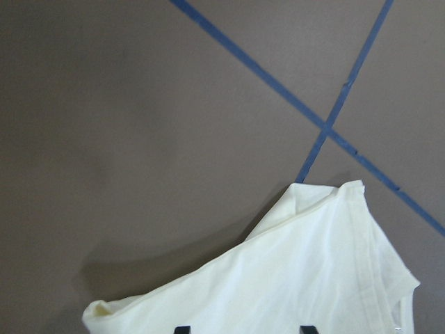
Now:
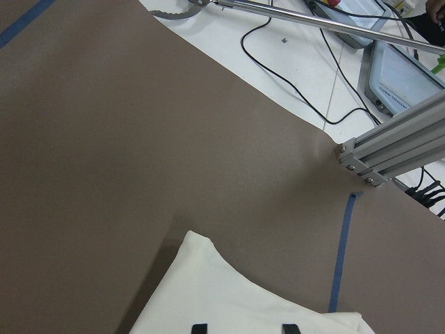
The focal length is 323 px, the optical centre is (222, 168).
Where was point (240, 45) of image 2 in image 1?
out of view
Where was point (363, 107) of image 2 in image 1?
out of view
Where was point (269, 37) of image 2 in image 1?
out of view
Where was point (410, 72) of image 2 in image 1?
out of view
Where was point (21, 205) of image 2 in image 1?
out of view
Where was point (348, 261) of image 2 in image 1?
out of view
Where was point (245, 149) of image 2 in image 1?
out of view
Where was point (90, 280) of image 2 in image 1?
out of view
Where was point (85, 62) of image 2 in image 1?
out of view
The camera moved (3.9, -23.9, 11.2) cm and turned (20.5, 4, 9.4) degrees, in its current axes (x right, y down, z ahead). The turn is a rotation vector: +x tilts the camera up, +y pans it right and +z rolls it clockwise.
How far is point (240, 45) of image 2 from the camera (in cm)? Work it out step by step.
In image 1: out of view, so can't triangulate
Depth ≈ 57.2 cm
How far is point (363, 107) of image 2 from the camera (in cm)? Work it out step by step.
In image 1: out of view, so can't triangulate
Depth ≈ 67.5 cm
